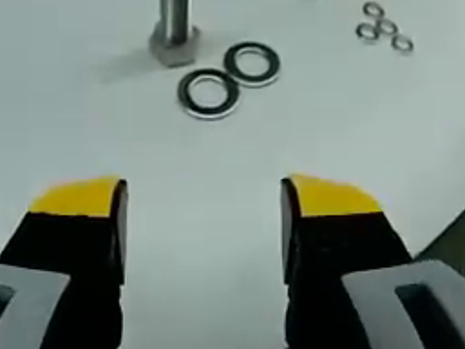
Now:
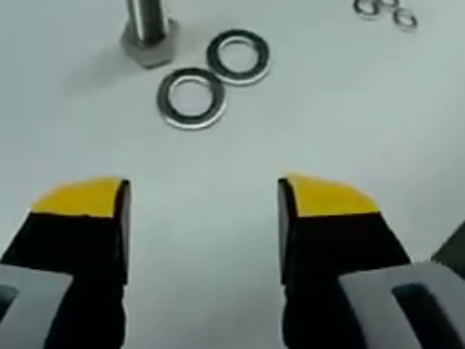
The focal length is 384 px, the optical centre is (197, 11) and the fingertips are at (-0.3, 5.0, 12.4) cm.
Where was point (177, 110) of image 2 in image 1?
[195, 102]
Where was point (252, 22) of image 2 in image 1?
[265, 37]
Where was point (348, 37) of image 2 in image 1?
[350, 56]
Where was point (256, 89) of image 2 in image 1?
[267, 91]
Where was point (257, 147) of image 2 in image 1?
[266, 141]
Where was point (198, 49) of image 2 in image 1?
[216, 54]
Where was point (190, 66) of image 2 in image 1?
[209, 67]
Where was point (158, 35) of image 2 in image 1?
[183, 37]
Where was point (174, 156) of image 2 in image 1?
[189, 144]
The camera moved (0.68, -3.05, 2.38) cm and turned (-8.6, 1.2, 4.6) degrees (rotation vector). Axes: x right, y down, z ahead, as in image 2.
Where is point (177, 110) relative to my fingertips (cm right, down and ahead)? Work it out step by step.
Match in image 1: (195, 102)
Lens distortion: small
Without the rotation = (195, 102) rotated by (8.6, -1.2, -4.6) degrees = (192, 43)
Disparity in y = 43 - 110 = -67 px
Pixels from centre = 43 - 11 = 32 px
Depth = (focal length * move down - pixels from centre * move ahead) / disparity = (384 * (-3.05) - 32 * 2.38) / (-67) = (-1171.2 - 76.16) / (-67) = -1247.36 / (-67) = 18.6 cm
Right of the camera ~ -1.0 cm
Down from the camera ~ 5.0 cm
Offset = (right, down, depth) - fingertips = (-1.0, 5.0, 18.6) - (-0.3, 5.0, 12.4) = (-0.7, 0.0, 6.2) cm
Would the fingertips close on that exact spot? no
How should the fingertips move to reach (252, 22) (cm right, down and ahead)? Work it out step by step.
Match in image 1: (265, 37)
Lens distortion: small
Without the rotation = (265, 37) rotated by (8.6, -1.2, -4.6) degrees = (256, -26)
Disparity in y = -26 - 22 = -48 px
Pixels from centre = -26 - 11 = -37 px
Depth = (focal length * move down - pixels from centre * move ahead) / disparity = (384 * (-3.05) - (-37) * 2.38) / (-48) = (-1171.2 - (-88.06)) / (-48) = -1083.14 / (-48) = 22.6 cm
Right of the camera = (x - centre x) * depth / focal length = (252 - 197) * 22.6 / 384 = 3.2 cm
Down from the camera = (y - centre y) * depth / focal length = (22 - 11) * 22.6 / 384 = 0.6 cm
Offset = (right, down, depth) - fingertips = (3.2, 0.6, 22.6) - (-0.3, 5.0, 12.4) = (3.5, -4.4, 10.2) cm
Would the fingertips close on that exact spot? no
